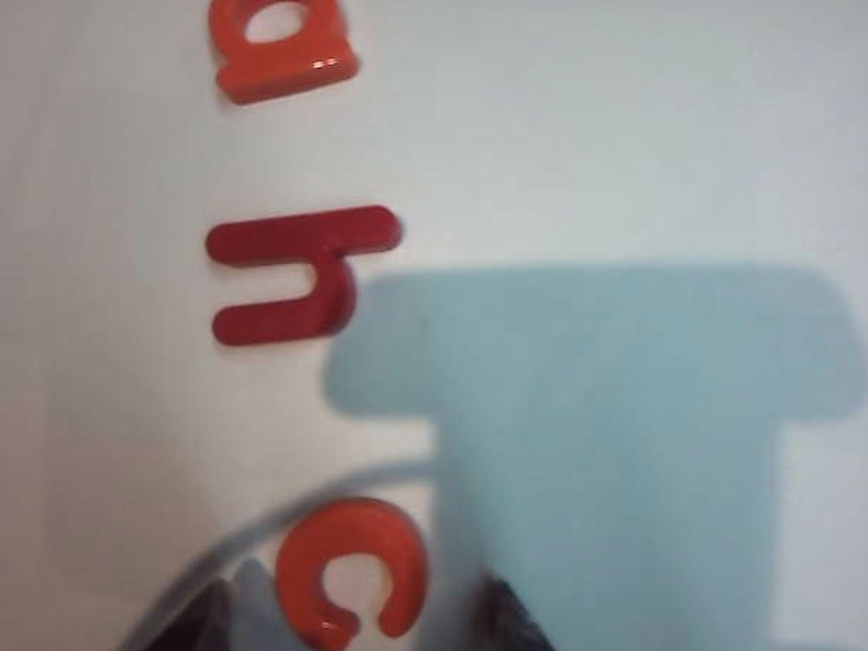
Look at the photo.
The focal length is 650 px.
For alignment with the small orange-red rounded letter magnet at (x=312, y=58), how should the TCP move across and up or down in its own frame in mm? 10 left and 65 up
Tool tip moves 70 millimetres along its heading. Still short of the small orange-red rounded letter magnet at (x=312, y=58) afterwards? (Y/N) N
